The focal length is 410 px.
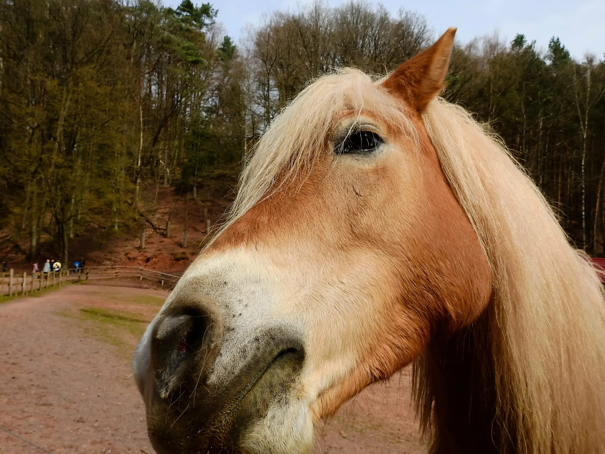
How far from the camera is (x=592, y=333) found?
1.63 m

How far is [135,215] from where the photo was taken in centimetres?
2695

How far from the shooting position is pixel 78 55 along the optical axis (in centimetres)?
2675

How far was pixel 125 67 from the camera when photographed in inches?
1155

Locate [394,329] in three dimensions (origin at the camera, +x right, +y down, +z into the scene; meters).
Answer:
(0.31, 0.35, 1.38)

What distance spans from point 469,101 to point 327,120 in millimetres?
21083

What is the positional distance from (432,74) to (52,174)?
89.3 ft

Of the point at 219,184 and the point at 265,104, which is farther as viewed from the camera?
the point at 219,184

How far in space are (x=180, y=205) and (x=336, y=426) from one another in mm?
28621

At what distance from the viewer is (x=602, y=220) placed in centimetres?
2597

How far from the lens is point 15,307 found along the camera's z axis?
14115 millimetres

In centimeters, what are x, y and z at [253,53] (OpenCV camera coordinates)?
(-245, -866, 2020)

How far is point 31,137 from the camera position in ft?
81.2

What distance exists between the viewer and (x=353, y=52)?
19.1 m

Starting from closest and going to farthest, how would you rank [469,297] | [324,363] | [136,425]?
[324,363] < [469,297] < [136,425]

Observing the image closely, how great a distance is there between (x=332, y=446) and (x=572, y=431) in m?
4.86

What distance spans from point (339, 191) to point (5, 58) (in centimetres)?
3228

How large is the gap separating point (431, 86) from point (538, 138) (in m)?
24.8

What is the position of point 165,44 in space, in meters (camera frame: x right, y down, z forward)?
(-11.09, -14.83, 32.93)

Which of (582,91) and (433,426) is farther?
(582,91)

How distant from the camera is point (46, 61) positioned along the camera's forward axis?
26048 millimetres

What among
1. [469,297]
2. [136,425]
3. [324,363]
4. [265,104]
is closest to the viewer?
[324,363]

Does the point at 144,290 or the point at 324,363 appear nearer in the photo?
the point at 324,363
